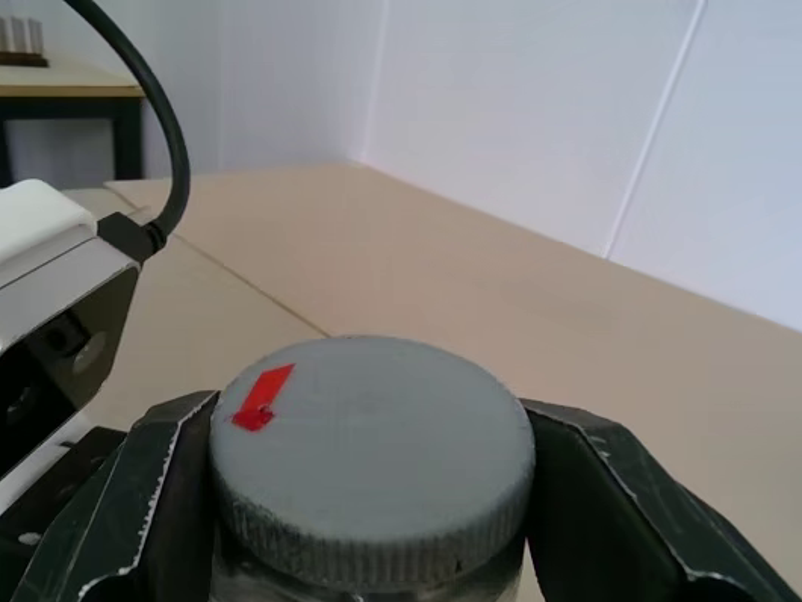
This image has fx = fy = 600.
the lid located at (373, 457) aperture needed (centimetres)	4.3
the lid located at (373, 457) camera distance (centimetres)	8.0
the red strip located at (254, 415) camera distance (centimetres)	8.8
